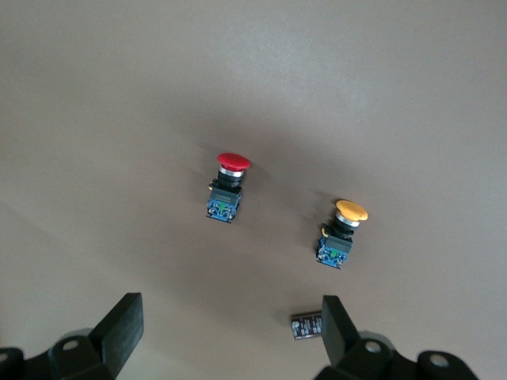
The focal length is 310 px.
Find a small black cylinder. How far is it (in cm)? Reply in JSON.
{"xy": [308, 325], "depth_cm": 41.4}
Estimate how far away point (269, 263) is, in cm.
41.4
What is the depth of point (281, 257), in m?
0.410
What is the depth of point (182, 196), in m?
0.395
